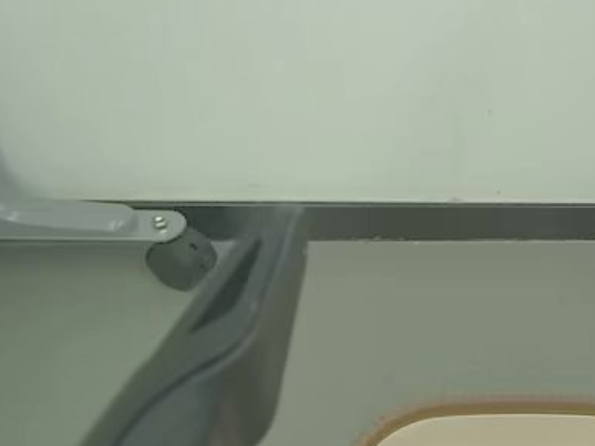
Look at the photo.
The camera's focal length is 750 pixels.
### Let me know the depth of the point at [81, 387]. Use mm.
659 millimetres

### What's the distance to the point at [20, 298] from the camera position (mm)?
748 millimetres

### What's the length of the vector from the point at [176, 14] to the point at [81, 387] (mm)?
325 millimetres

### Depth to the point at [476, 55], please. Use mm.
651 millimetres

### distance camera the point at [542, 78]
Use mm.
660 millimetres

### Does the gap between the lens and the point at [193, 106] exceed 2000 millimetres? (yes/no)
no

